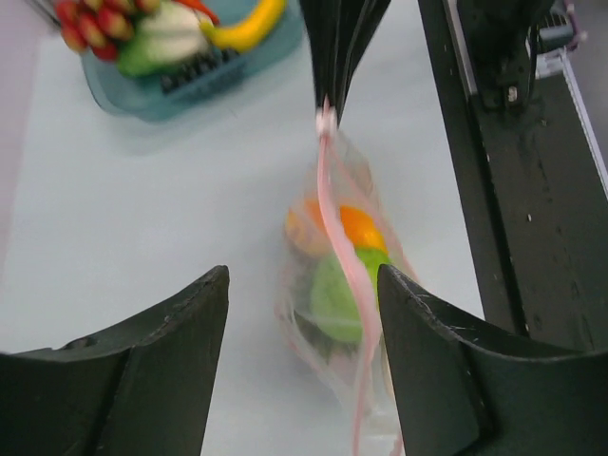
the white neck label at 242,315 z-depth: Can't see any white neck label
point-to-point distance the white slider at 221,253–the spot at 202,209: Not in this picture
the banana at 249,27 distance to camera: 56.0 centimetres
